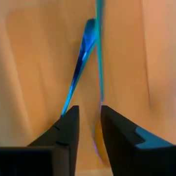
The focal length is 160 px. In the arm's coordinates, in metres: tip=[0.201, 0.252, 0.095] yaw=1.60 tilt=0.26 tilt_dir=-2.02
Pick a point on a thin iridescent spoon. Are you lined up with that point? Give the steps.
Thin iridescent spoon: pixel (99, 54)
Going straight down, the gripper lands at: (105, 84)
Error right in the image: about -0.008 m
Error up in the image: about 0.037 m
Image right, in the arm's axes = (cos(yaw), sin(yaw)) = (cos(1.60), sin(1.60)) = (-0.029, 1.000)
Image up, in the arm's axes = (-sin(yaw), cos(yaw)) = (-1.000, -0.029)
Move = error right * image right + error up * image up = -0.008 * (-0.029, 1.000) + 0.037 * (-1.000, -0.029) = (-0.037, -0.009) m
New position = tip + move = (0.201, 0.252) + (-0.037, -0.009) = (0.164, 0.243) m
Length of the move = sqrt((-0.037)^2 + (-0.009)^2) = 0.038 m
Lined up (within 0.02 m)? 0.038 >= 0.02, so no
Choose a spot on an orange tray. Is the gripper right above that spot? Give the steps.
Orange tray: pixel (20, 73)
Going straight down, the gripper lands at: (105, 84)
Error right in the image: about -0.110 m
Error up in the image: about 0.012 m
Image right, in the arm's axes = (cos(yaw), sin(yaw)) = (cos(1.60), sin(1.60)) = (-0.029, 1.000)
Image up, in the arm's axes = (-sin(yaw), cos(yaw)) = (-1.000, -0.029)
Move = error right * image right + error up * image up = -0.110 * (-0.029, 1.000) + 0.012 * (-1.000, -0.029) = (-0.009, -0.110) m
New position = tip + move = (0.201, 0.252) + (-0.009, -0.110) = (0.192, 0.142) m
Length of the move = sqrt((-0.009)^2 + (-0.110)^2) = 0.110 m
Lined up (within 0.02 m)? 0.110 >= 0.02, so no
